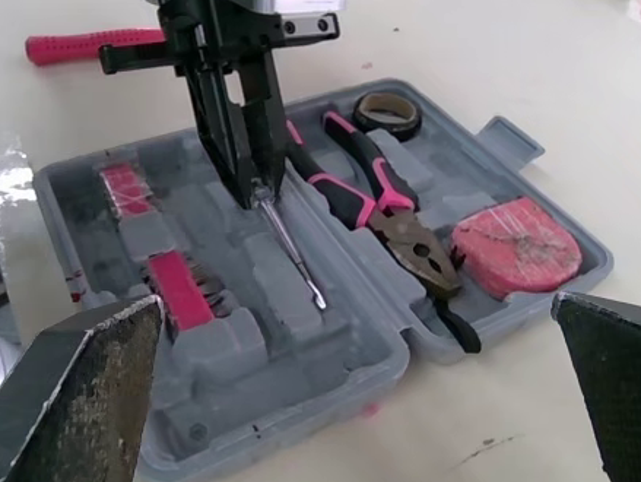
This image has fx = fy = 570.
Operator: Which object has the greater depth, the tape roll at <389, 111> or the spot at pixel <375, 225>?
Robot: the tape roll at <389, 111>
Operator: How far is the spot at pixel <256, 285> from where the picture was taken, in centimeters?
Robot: 26.8 cm
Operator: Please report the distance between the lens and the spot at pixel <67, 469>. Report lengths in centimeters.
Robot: 6.2 cm
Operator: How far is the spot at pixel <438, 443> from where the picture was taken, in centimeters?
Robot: 23.0 cm
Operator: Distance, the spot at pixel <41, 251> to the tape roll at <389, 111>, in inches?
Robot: 9.1 in
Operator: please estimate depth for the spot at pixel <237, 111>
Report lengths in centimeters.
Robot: 27.8 cm
